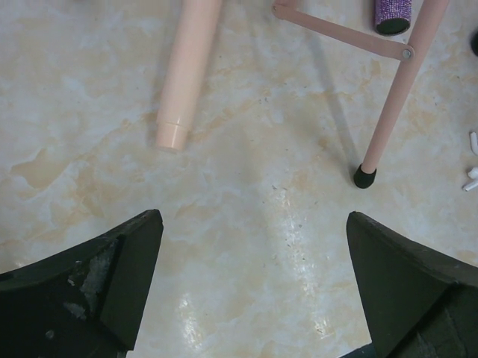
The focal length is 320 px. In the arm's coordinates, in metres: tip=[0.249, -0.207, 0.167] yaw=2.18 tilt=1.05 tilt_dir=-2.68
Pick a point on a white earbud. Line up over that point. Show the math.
White earbud: pixel (476, 174)
Going straight down, the gripper lands at: (208, 226)
Offset right in the image ≈ 0.306 m
Offset up in the image ≈ 0.062 m
Image right, in the arm's axes = (cos(yaw), sin(yaw)) = (cos(2.18), sin(2.18)) = (-0.572, 0.820)
Image up, in the arm's axes = (-sin(yaw), cos(yaw)) = (-0.820, -0.572)
Move = offset right * image right + offset up * image up = 0.306 * (-0.572, 0.820) + 0.062 * (-0.820, -0.572) = (-0.226, 0.215) m
New position = tip + move = (0.249, -0.207) + (-0.226, 0.215) = (0.023, 0.008) m
Distance to move = sqrt((-0.226)^2 + 0.215^2) = 0.312 m
Lined up before moving (within 0.02 m)? 0.312 >= 0.02, so no
